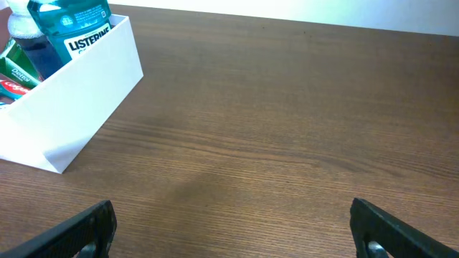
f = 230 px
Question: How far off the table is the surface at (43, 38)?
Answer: Its height is 9.7 centimetres.

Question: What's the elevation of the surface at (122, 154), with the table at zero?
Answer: It's 0.0 centimetres up.

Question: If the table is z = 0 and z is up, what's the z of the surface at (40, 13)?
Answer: It's 12.7 centimetres up.

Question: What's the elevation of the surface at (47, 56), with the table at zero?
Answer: It's 7.7 centimetres up.

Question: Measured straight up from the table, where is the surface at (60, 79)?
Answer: It's 8.8 centimetres up.

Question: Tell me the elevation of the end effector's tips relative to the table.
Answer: The tips are 13.1 centimetres up.

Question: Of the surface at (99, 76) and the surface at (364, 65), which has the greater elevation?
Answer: The surface at (99, 76) is higher.

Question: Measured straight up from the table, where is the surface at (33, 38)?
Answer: It's 9.7 centimetres up.

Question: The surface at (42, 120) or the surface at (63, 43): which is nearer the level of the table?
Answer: The surface at (42, 120) is lower.

